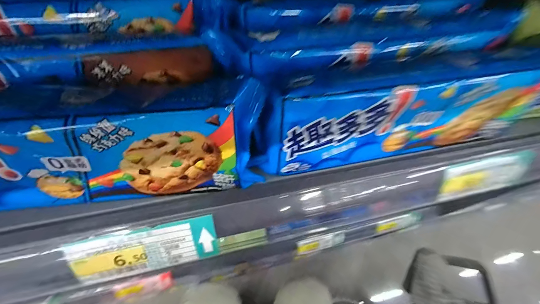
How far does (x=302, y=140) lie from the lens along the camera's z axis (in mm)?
148

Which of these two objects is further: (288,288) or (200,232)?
(288,288)

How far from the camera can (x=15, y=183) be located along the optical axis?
130mm

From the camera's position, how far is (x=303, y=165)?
0.551 feet

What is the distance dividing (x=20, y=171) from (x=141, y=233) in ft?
0.238

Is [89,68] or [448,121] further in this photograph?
[448,121]

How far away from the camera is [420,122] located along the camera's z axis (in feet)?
0.535

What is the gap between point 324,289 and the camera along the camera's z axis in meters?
0.518

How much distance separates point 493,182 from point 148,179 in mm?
301

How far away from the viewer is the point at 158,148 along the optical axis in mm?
126

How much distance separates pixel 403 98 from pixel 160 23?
17.4 cm

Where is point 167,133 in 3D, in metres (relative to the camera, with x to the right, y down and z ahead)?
(-0.053, -0.009, 0.119)

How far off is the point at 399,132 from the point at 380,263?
927mm

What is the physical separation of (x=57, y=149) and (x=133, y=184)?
4.1cm

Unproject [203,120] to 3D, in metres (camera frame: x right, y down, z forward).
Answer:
(-0.034, -0.016, 0.117)

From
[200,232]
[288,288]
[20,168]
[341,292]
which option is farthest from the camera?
[341,292]

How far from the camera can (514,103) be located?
178mm

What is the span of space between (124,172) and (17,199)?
0.070 metres

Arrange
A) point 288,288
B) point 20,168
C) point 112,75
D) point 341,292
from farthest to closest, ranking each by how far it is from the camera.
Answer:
point 341,292
point 288,288
point 112,75
point 20,168

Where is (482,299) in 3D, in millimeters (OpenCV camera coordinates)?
(481, 333, 522)

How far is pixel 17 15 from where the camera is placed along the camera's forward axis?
0.509ft

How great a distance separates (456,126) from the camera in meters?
0.179

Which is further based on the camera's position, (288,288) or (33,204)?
(288,288)
